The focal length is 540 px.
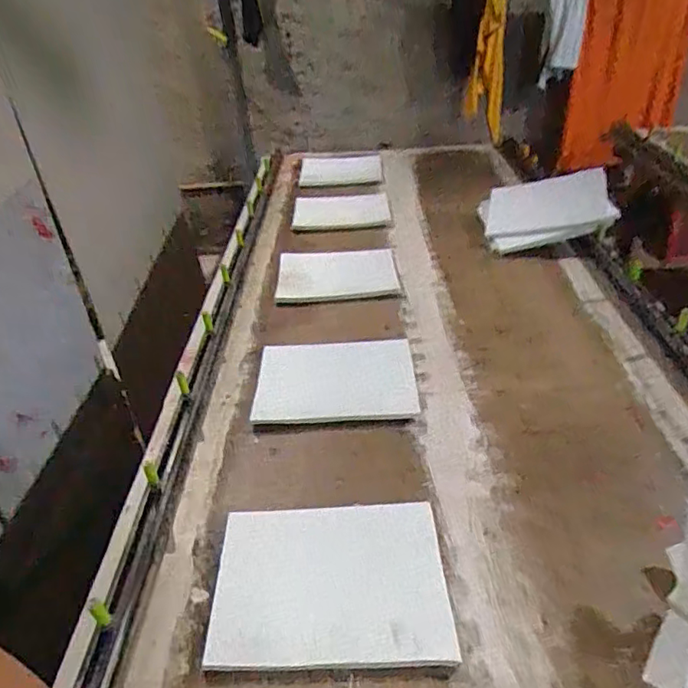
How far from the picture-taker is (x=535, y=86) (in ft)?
7.102

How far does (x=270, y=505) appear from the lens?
0.731 metres

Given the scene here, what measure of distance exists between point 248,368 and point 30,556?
55.3 centimetres

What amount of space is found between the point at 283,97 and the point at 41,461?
1778mm

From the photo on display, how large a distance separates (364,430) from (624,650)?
416mm

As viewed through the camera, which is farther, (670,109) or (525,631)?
(670,109)

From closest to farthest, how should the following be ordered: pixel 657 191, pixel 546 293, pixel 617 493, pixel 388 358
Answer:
pixel 617 493
pixel 388 358
pixel 546 293
pixel 657 191

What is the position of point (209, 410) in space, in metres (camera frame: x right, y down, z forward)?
(-0.217, 0.107, 0.876)

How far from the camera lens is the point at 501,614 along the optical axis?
0.605 m

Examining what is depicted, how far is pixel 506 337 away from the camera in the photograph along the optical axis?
99.4 centimetres

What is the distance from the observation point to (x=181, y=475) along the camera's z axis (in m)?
0.766

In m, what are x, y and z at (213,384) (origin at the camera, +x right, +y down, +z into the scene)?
(-0.221, 0.068, 0.921)

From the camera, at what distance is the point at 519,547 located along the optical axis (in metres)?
0.666

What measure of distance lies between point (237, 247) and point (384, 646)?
2.991 feet

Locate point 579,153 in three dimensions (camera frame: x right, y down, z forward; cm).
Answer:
(104.1, -84.1, 240.0)

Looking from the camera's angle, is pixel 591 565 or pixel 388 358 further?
pixel 388 358

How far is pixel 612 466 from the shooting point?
74.2cm

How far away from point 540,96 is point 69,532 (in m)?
2.196

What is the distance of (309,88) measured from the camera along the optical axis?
2107 millimetres

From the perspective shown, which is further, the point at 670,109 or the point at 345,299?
the point at 670,109

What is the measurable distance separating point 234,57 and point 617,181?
57.35 inches

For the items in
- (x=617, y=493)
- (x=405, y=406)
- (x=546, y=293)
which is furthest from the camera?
(x=546, y=293)

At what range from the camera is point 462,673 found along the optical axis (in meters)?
0.558
